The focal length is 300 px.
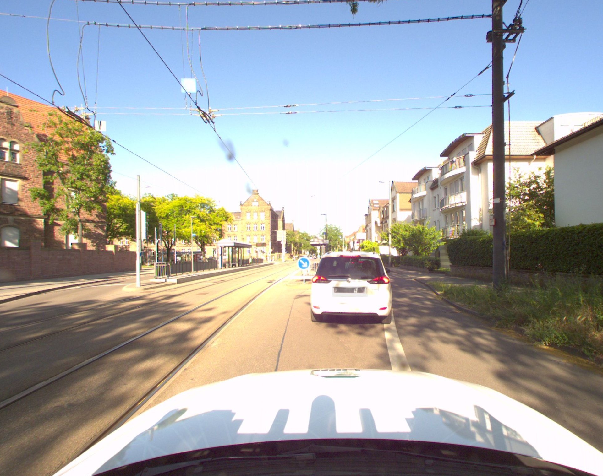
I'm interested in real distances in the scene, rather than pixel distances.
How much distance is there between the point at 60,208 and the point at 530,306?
40.7 metres

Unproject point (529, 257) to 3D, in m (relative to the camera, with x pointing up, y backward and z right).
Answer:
(-0.73, -11.03, 8.96)

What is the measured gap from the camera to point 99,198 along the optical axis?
135 feet

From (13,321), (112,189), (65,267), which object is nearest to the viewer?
(13,321)

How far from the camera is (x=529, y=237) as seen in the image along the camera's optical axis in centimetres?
1094

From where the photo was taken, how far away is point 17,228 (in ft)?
113

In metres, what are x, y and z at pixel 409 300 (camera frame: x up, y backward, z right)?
(-2.10, -9.90, 3.71)

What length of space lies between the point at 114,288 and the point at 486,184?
83.0ft

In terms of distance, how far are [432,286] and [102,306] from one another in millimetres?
12767

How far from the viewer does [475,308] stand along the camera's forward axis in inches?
298

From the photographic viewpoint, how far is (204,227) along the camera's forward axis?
54611 mm

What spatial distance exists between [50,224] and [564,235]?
42074mm

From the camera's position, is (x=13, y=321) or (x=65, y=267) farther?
(x=65, y=267)

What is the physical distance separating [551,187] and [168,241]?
62.4 m

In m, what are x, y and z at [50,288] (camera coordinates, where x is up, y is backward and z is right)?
(-2.55, -16.46, -12.35)

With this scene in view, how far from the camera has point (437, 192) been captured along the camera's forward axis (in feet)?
105

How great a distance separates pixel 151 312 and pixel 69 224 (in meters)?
31.7

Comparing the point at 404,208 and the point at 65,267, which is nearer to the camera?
the point at 65,267

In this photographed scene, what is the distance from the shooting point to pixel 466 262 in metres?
16.1

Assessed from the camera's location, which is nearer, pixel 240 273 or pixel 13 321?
pixel 13 321

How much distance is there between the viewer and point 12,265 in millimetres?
20574

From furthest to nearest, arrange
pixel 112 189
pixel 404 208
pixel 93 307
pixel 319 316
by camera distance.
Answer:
1. pixel 404 208
2. pixel 112 189
3. pixel 93 307
4. pixel 319 316

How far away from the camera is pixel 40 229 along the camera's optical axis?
35.7 m
